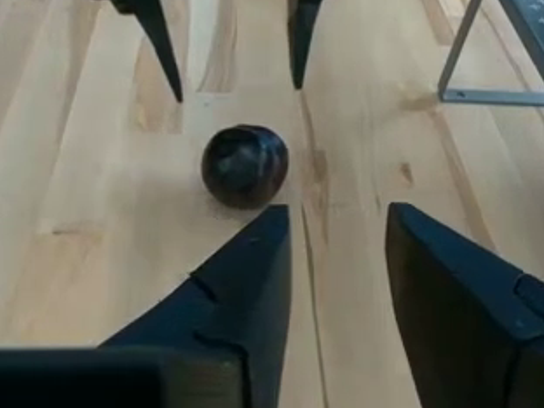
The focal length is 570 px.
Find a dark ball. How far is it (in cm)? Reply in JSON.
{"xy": [243, 168], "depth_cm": 36.2}
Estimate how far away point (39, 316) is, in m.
0.33
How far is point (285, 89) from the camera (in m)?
0.50
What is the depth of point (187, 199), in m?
0.40
